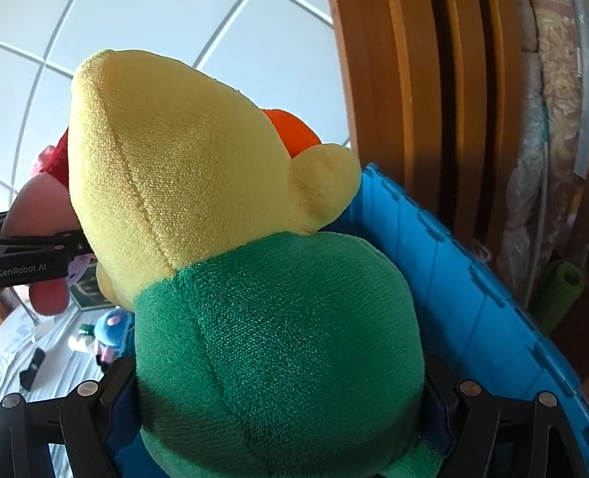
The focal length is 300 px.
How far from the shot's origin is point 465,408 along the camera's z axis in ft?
0.214

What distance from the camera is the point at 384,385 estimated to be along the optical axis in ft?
0.248

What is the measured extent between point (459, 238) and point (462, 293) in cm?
57.0

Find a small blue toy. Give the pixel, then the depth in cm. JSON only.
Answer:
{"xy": [111, 329], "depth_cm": 55.8}

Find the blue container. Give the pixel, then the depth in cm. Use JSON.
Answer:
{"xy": [446, 295], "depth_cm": 34.3}

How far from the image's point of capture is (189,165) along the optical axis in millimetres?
75

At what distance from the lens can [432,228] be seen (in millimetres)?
363

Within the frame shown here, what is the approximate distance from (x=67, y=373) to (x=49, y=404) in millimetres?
808

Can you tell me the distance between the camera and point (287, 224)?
9.0 cm

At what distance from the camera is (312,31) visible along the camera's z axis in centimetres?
59.6

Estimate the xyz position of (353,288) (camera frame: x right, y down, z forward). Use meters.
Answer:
(0.016, 0.014, 0.081)

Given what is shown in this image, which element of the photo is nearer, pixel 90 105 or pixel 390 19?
pixel 90 105

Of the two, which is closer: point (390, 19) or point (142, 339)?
point (142, 339)

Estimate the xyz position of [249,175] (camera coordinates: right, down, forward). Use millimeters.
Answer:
(-12, -18, 83)

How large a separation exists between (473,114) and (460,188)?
0.660 feet

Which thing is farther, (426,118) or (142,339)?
(426,118)

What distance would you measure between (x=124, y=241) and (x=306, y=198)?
2.20 inches

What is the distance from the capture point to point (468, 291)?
29.7 centimetres

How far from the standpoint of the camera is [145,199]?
0.240 feet
